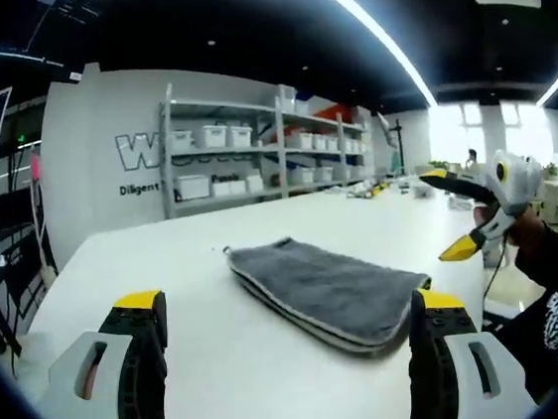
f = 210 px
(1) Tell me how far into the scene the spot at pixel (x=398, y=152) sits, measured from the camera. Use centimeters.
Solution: approximately 196.8 centimeters
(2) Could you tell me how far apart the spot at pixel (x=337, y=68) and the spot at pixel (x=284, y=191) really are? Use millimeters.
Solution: approximately 2392 millimeters
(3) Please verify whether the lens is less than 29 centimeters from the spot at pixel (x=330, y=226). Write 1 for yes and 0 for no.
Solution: 0
